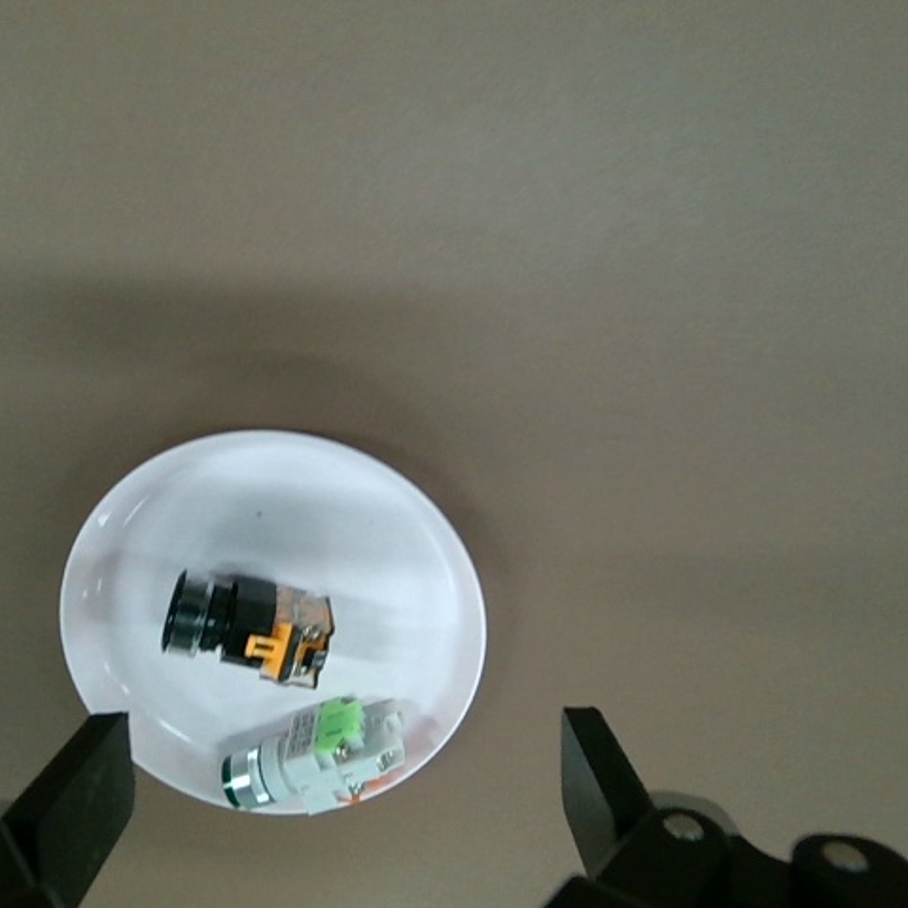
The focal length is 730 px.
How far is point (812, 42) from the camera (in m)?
0.266
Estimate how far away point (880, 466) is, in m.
0.309
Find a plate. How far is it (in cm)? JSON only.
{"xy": [290, 509], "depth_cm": 31.6}
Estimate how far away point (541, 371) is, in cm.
30.1
